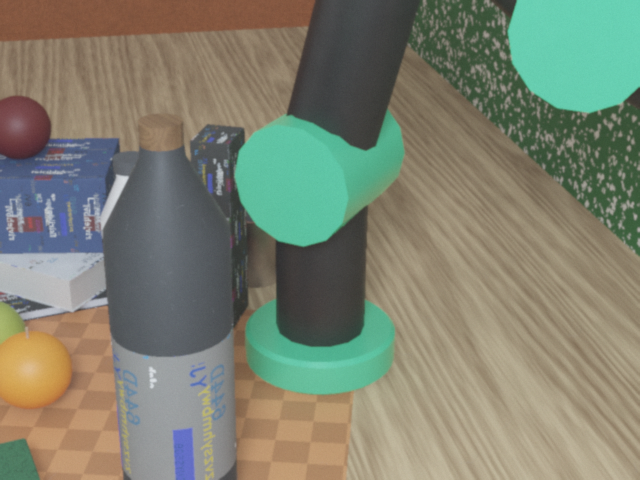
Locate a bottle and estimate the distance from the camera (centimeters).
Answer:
(171, 315), 74.2 centimeters

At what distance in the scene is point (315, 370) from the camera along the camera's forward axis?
97.6 centimetres

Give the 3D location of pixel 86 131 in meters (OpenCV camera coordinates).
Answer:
(-0.343, -0.160, 1.613)

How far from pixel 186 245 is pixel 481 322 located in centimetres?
47.0

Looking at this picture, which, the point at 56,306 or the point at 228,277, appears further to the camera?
the point at 56,306

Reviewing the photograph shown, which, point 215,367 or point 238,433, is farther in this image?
point 238,433

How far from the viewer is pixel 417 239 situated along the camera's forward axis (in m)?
1.290

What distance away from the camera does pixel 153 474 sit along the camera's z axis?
31.53 inches

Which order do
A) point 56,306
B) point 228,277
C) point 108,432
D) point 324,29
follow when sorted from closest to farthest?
point 228,277
point 324,29
point 108,432
point 56,306

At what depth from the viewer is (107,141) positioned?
120.6 cm

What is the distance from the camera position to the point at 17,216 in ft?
3.684

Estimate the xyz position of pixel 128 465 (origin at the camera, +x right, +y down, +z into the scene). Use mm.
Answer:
(-142, 167, 815)

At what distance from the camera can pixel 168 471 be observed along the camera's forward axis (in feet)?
2.615

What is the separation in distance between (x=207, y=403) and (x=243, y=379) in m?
0.232

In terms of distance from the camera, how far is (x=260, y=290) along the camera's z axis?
46.16 inches

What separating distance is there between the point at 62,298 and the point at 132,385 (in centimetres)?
35.8

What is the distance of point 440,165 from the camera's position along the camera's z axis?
1.504m

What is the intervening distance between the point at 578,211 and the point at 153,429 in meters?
0.752
